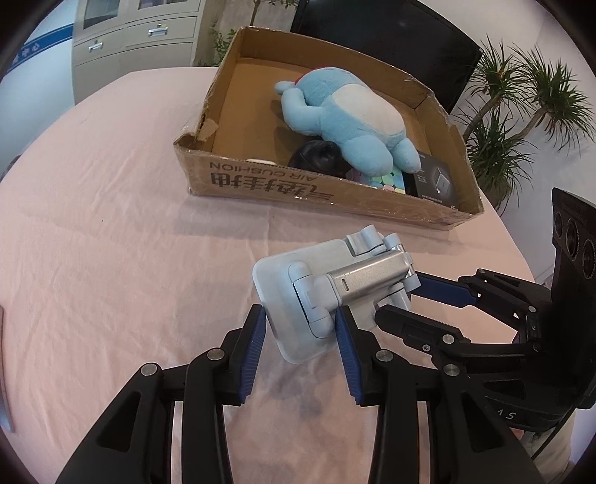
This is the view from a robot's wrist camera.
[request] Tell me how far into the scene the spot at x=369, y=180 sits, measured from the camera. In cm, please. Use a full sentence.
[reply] Seen from the camera, the spot at x=369, y=180 lies at a depth of 23.3 cm.
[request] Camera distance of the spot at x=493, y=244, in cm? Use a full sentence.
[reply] The camera is separated from the spot at x=493, y=244 by 41.7 cm.
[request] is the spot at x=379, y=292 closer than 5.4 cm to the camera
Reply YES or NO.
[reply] NO
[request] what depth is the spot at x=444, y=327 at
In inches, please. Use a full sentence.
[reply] The depth of the spot at x=444, y=327 is 3.7 in.
